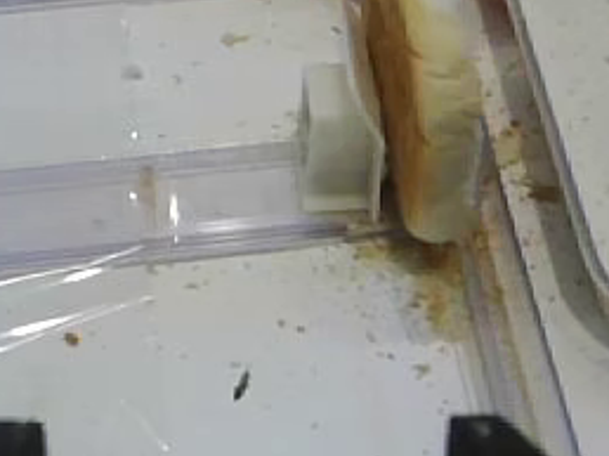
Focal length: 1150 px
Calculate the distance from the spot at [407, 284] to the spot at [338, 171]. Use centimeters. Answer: 3.7 cm
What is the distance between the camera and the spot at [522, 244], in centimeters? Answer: 32.9 cm
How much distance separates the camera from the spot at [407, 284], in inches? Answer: 12.6 in
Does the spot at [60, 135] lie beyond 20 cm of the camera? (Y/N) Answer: Y
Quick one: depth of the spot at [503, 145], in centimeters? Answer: 34.6 cm
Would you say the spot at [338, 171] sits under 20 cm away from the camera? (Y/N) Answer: N
